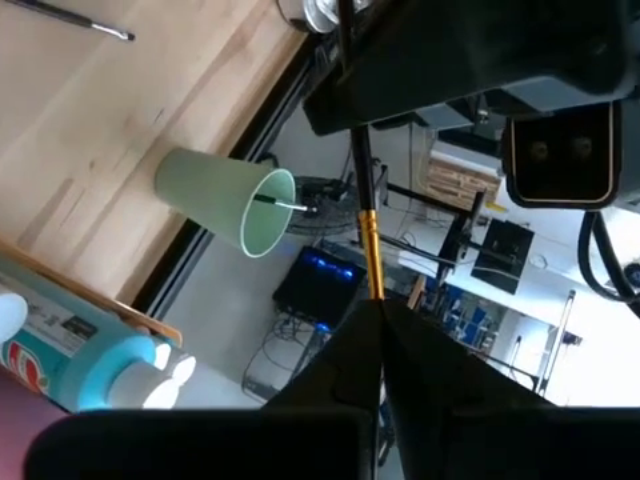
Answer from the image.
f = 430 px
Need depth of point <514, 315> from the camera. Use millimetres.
About 3652 mm
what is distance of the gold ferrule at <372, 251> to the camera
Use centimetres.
About 11.0 cm
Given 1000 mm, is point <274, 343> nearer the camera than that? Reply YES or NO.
NO
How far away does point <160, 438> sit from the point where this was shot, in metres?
About 0.036 m
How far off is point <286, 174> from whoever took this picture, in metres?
About 0.387 m
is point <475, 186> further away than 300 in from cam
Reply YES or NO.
NO
